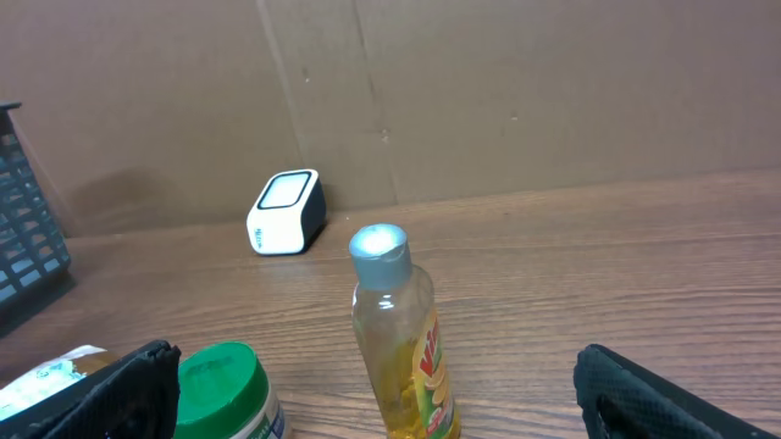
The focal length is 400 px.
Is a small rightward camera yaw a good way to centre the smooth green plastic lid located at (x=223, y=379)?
no

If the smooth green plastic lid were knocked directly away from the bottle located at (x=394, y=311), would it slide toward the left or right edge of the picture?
left

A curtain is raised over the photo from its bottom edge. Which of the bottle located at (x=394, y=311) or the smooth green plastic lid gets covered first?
the smooth green plastic lid

